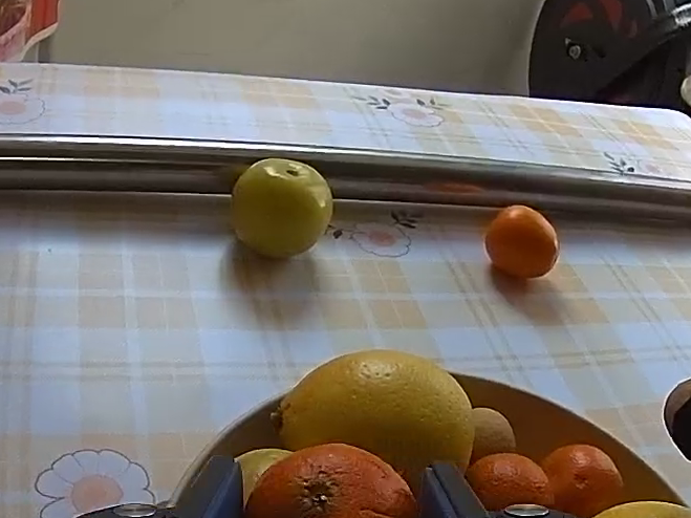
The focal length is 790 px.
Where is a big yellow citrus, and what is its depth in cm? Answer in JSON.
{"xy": [378, 411], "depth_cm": 23.5}
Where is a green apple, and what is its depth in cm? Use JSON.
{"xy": [280, 209], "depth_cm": 34.9}
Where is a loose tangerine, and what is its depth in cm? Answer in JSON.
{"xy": [522, 241], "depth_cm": 38.7}
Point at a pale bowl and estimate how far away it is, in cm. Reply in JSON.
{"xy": [562, 414], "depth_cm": 28.8}
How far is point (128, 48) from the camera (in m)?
1.431
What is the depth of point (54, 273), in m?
0.326
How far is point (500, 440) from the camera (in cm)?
27.3
